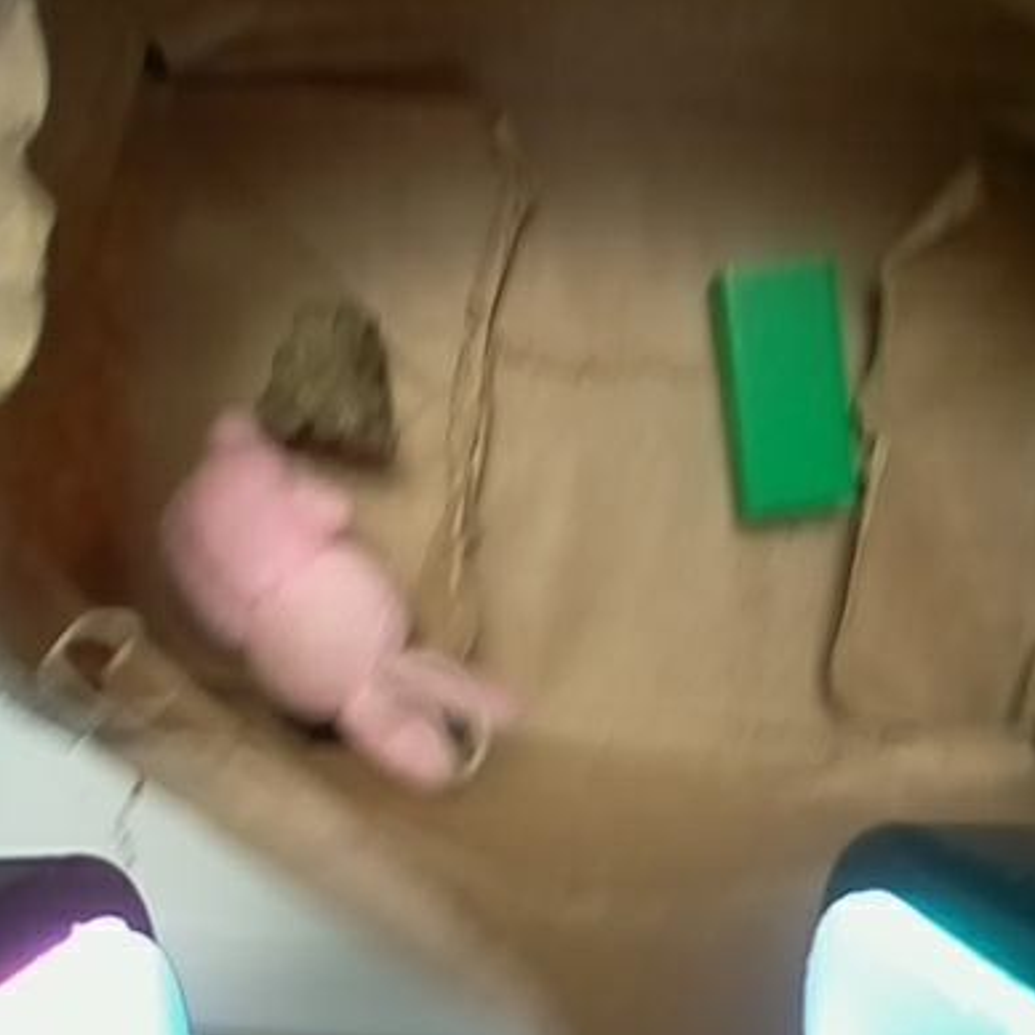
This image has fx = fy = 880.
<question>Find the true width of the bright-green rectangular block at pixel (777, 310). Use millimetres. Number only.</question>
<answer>31</answer>
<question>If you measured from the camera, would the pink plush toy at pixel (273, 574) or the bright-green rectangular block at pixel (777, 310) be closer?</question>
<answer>pink plush toy</answer>
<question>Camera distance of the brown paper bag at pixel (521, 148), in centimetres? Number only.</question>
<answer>22.6</answer>
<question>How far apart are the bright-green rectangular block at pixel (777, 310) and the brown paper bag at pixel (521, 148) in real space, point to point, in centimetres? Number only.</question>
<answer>7.9</answer>
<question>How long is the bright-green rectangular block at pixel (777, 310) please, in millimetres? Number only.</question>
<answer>64</answer>
